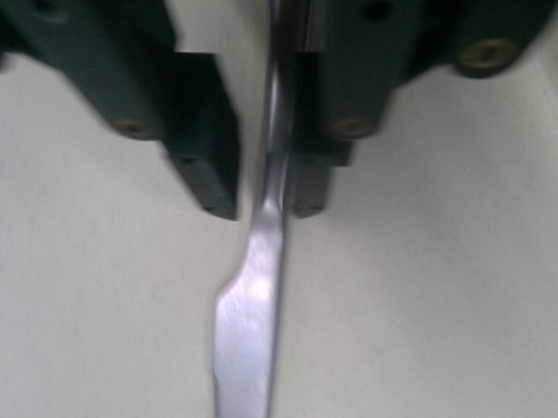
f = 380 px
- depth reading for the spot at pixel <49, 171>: 13cm
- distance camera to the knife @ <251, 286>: 13cm
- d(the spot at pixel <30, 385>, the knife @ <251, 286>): 8cm
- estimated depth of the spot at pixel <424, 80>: 13cm
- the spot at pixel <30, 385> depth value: 13cm
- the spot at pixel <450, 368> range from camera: 13cm
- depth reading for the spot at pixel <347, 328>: 13cm
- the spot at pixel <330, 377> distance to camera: 13cm
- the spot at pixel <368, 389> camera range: 13cm
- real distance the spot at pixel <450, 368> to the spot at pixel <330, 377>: 4cm
